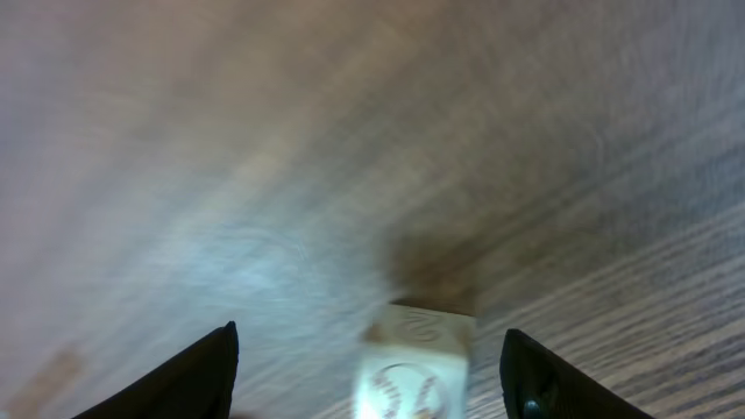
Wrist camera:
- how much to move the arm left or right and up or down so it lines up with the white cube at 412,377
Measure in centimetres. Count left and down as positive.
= (-1.2, 1.0)
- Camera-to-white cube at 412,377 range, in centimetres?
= 9.9
